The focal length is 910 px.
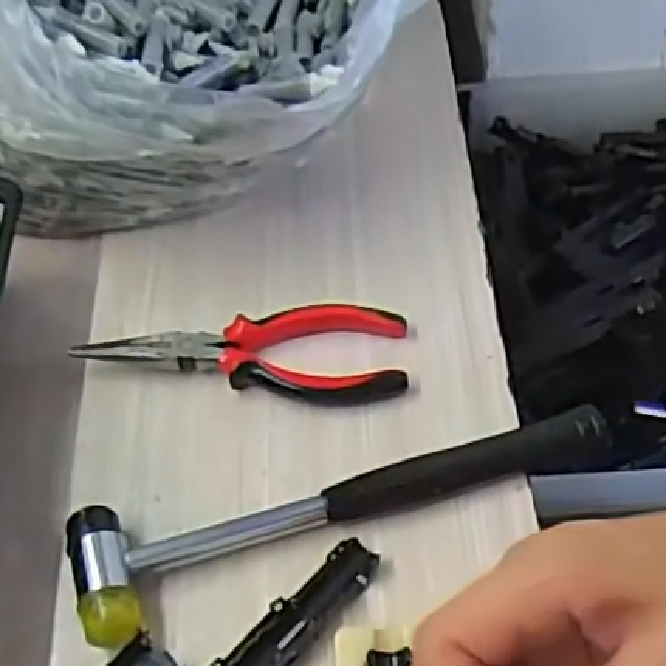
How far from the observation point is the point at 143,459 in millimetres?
426

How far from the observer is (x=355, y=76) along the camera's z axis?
17.78 inches

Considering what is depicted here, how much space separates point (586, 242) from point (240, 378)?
319mm

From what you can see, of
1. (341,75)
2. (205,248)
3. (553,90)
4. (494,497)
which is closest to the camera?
(494,497)

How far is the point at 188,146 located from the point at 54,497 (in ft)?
0.57

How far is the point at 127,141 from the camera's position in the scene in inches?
16.95

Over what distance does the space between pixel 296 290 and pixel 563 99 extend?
32.1 centimetres

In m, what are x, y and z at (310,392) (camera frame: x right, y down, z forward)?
(-0.010, 0.030, 0.433)

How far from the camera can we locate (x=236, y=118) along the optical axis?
0.43 m

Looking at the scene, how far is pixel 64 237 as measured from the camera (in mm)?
533

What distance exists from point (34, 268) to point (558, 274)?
1.148 feet

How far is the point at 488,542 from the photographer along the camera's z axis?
0.40 m

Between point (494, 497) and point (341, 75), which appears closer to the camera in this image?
point (494, 497)

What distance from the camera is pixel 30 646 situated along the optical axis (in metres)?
0.36

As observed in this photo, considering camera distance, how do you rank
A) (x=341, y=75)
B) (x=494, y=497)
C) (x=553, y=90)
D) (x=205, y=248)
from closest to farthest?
(x=494, y=497) → (x=341, y=75) → (x=205, y=248) → (x=553, y=90)

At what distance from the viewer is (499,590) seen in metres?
0.25

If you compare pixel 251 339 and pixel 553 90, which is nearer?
pixel 251 339

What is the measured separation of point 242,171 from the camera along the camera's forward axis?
48.2 cm

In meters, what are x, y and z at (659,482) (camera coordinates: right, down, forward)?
(0.177, 0.082, 0.486)

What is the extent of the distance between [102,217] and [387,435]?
21.2cm

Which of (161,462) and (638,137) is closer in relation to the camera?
(161,462)

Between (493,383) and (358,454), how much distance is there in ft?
0.26

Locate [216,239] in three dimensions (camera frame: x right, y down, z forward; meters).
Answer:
(-0.065, -0.050, 0.525)
